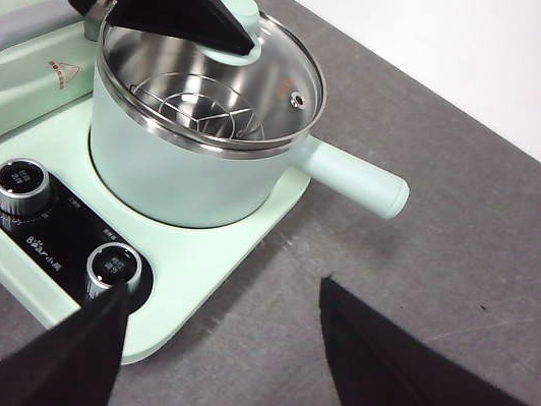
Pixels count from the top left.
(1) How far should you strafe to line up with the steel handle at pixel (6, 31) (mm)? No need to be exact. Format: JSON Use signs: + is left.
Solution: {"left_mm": 141}
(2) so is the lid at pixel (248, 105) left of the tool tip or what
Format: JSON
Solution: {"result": false}
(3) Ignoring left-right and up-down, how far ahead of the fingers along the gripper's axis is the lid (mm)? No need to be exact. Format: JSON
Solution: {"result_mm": 266}
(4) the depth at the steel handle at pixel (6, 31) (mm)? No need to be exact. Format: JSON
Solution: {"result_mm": 297}
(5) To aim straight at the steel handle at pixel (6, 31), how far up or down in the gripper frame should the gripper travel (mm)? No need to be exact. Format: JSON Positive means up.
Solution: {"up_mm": 57}
